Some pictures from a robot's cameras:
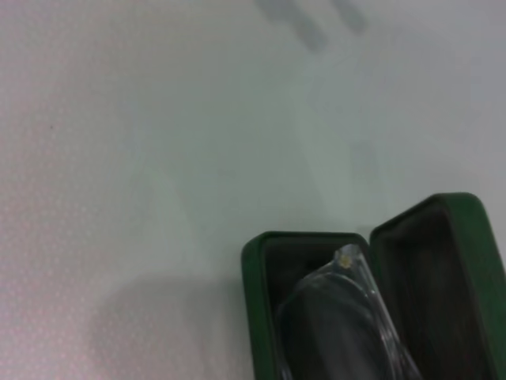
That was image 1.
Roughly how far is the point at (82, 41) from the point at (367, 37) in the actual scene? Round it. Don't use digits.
twenty-one centimetres
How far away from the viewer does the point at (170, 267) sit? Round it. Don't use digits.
twenty-one centimetres
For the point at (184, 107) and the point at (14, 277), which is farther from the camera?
the point at (184, 107)
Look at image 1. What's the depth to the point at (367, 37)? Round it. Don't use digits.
thirty-five centimetres
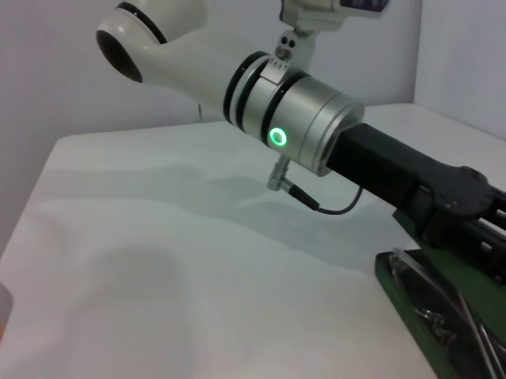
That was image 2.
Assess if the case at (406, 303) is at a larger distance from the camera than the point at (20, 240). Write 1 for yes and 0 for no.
0
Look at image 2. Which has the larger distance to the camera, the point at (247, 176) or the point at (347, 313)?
the point at (247, 176)
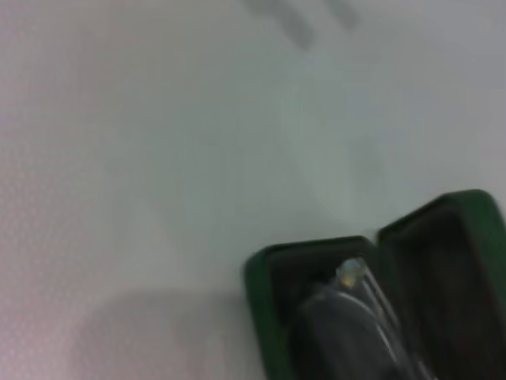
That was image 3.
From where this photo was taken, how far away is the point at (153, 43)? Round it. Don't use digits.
twenty-five centimetres
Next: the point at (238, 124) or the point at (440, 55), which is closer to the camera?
the point at (238, 124)
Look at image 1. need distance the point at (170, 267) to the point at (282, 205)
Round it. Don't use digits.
seven centimetres
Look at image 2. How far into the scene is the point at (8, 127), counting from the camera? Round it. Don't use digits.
seventy-five centimetres
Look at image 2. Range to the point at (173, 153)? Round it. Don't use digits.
sixty-seven centimetres
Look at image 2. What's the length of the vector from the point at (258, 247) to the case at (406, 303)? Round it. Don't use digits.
fifteen centimetres
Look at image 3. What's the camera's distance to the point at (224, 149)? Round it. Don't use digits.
twenty-five centimetres
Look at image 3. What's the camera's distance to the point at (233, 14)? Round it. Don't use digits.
twenty-nine centimetres
